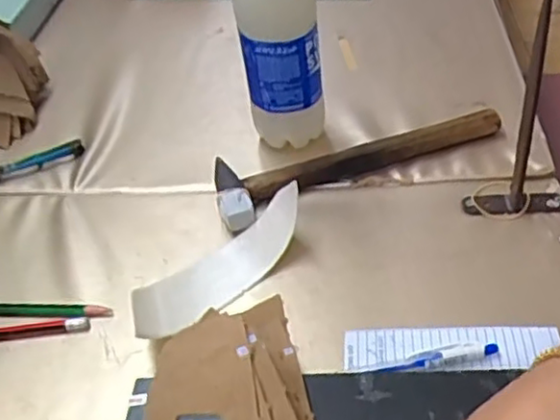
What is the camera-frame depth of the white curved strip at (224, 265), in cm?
47.5
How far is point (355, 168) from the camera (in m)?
0.567
